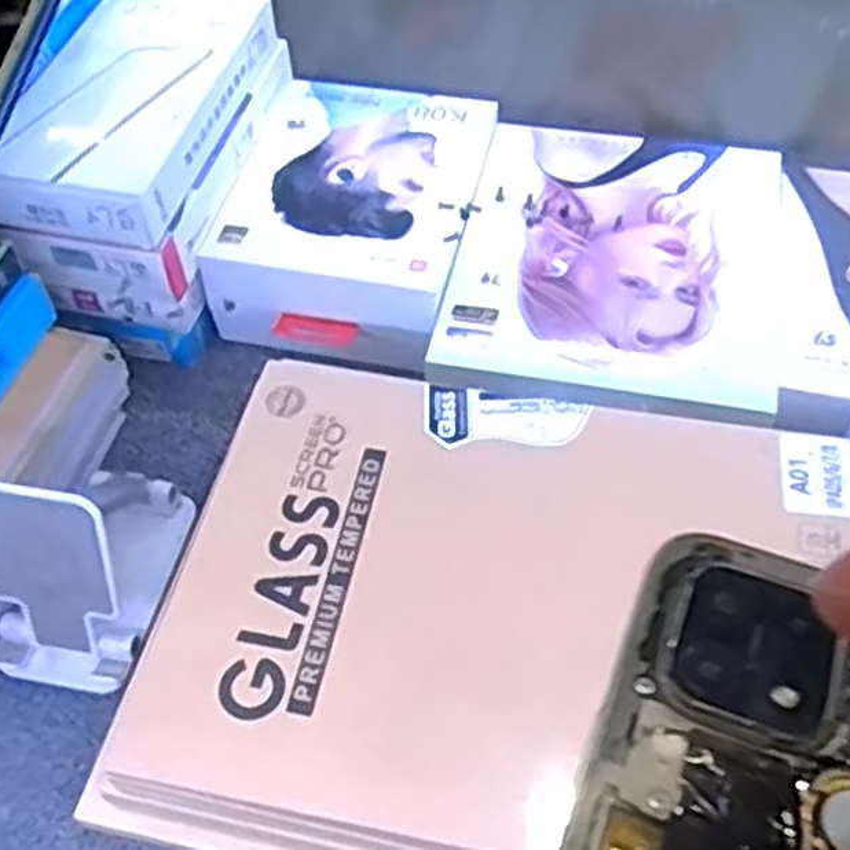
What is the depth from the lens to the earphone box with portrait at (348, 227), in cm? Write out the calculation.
Edges: (377, 89), (296, 353)
Physical size parallel to the image plane ≈ 16.7 cm
Size in pixels = √((377 - 296)² + (353 - 89)²) = 276 px
Focal length ≈ 940 px
Depth = focal length × physical size / size in pixels = 940 × 16.7 / 276 = 56.9 cm
